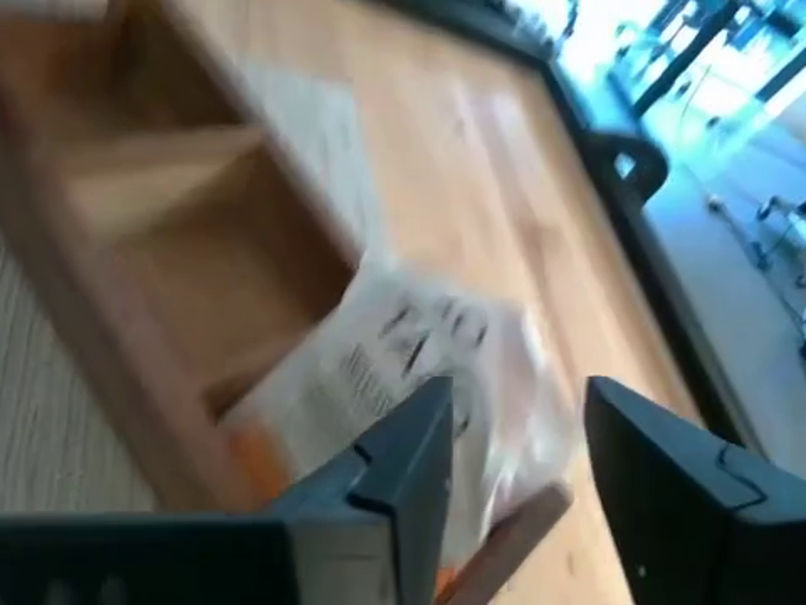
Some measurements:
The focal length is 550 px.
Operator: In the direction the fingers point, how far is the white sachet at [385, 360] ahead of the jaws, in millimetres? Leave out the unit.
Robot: 32
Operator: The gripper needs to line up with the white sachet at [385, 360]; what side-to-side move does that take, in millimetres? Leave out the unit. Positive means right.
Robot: -34
